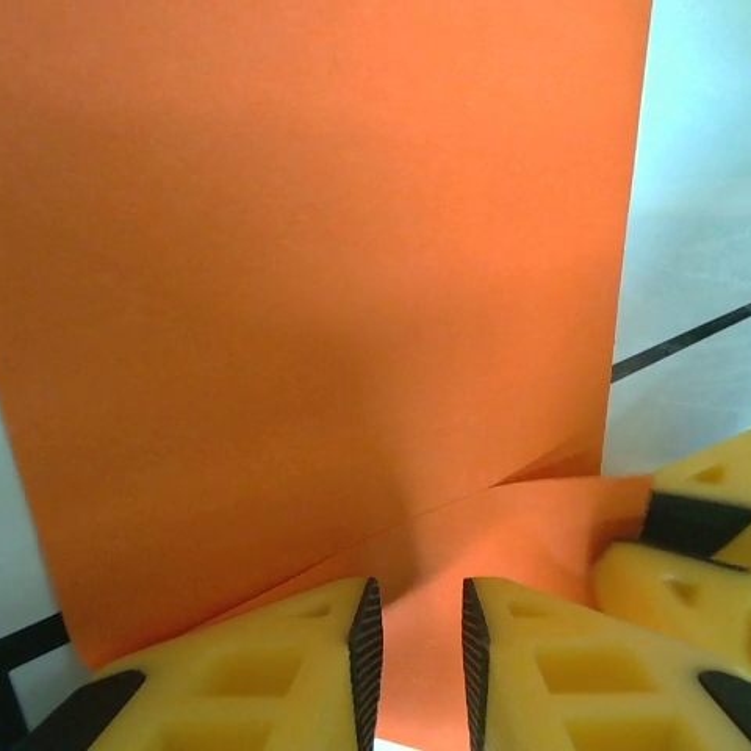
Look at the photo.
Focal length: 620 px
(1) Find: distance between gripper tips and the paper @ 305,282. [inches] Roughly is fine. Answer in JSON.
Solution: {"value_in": 2}
